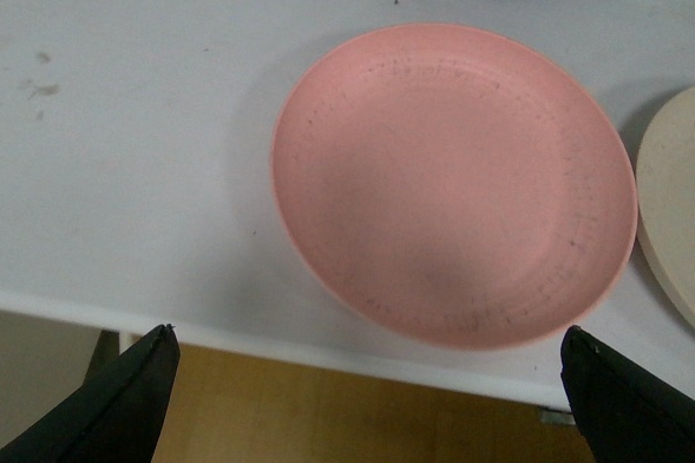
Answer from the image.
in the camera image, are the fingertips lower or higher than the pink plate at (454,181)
lower

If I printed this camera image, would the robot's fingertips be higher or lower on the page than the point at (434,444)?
higher

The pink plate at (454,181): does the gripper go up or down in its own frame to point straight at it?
down

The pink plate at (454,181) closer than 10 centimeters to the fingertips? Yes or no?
no

